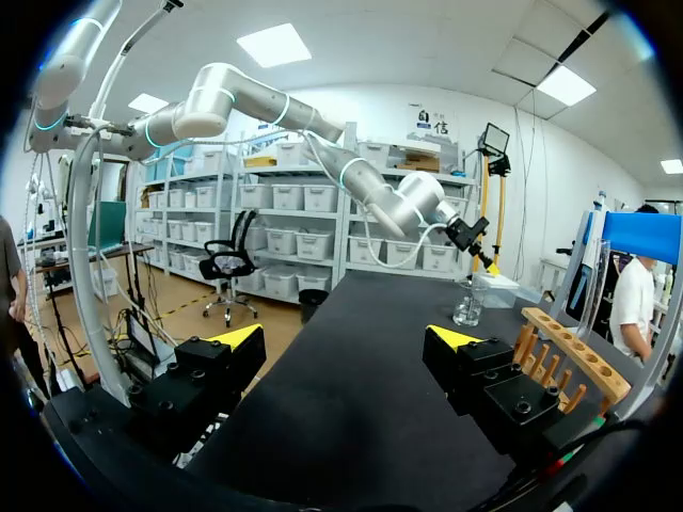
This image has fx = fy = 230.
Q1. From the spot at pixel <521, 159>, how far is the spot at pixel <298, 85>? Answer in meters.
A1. 2.93

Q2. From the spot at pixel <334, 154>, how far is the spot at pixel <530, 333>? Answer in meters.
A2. 0.60

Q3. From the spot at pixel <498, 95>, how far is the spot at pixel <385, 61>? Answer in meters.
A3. 1.42

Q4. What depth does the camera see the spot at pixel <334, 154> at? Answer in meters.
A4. 0.59

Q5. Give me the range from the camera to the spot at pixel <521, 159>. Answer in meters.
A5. 1.91

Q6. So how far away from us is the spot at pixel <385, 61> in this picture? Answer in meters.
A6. 1.71

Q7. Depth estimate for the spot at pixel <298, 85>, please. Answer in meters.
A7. 2.32

